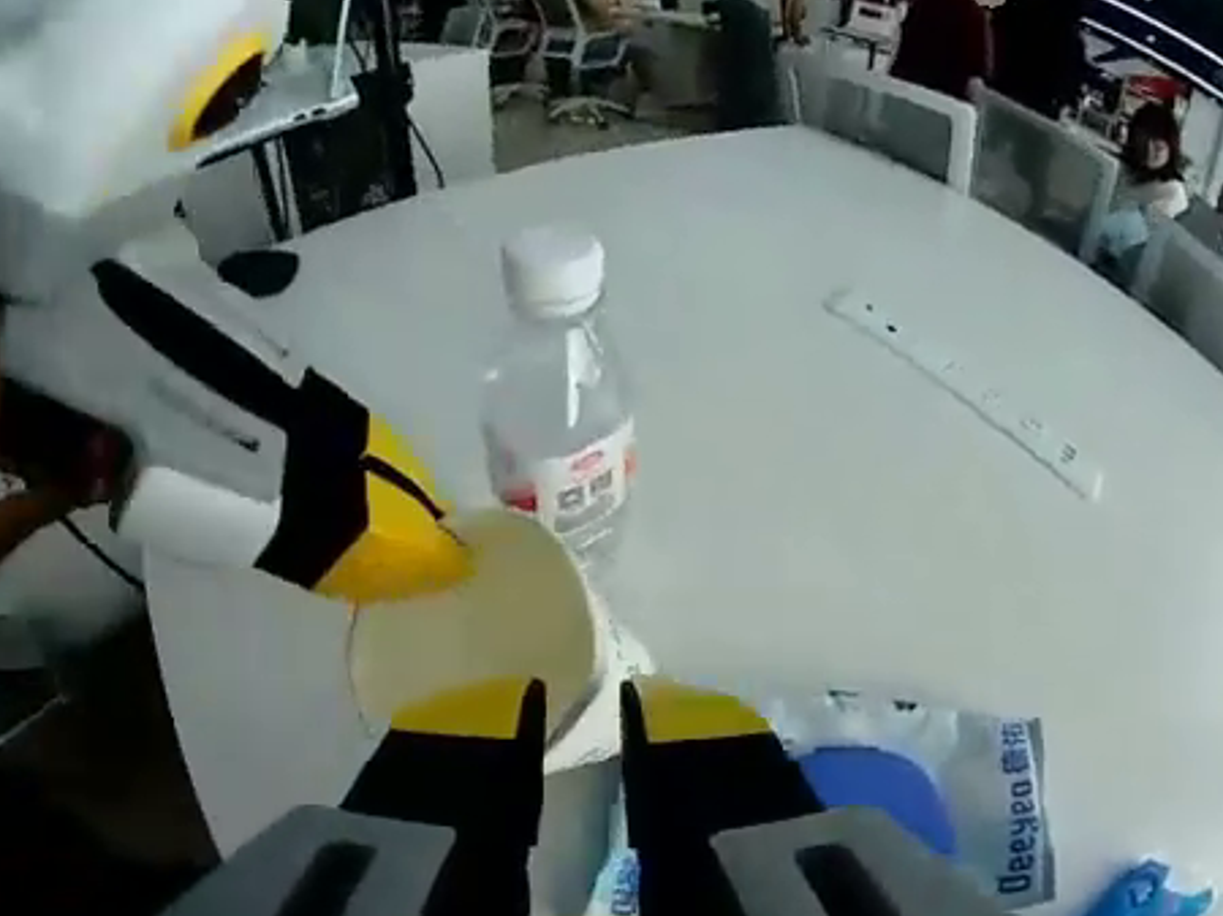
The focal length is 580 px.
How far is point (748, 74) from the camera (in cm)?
233.8
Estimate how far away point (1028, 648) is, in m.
0.25
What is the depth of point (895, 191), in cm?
78.1
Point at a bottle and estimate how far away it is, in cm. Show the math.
Location: (561, 438)
Edge pixels: (485, 398), (626, 398)
Size in the image = 626 - 485 = 141 px
Physical size ≈ 5.4 cm
Distance = focal length · physical size / size in the image = 580 · 5.4 / 141 = 22.2 cm
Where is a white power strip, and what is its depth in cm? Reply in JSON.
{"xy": [936, 360], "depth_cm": 45.1}
